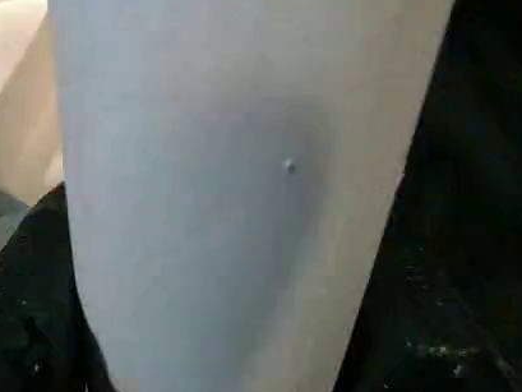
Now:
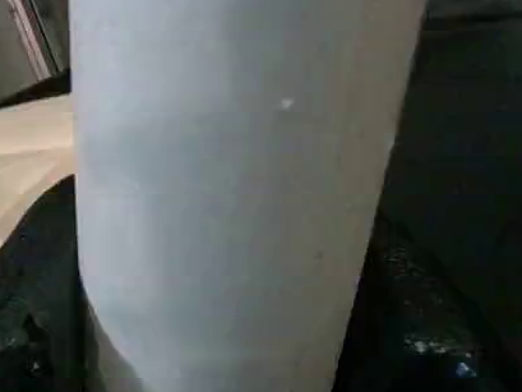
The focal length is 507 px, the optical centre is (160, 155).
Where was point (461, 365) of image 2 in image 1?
on the gripper
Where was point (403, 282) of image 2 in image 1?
on the gripper
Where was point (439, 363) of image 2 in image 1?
on the gripper
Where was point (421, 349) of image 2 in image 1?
on the gripper
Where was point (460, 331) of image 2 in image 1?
on the gripper
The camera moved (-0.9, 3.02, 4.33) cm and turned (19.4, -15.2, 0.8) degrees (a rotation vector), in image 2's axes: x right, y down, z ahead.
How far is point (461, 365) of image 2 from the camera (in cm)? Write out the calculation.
Same point in image 1: it moves with the camera, so can't triangulate
Depth by eye ≈ 5.9 cm
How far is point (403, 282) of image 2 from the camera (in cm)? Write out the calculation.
Same point in image 1: it moves with the camera, so can't triangulate
Depth by eye ≈ 6.9 cm
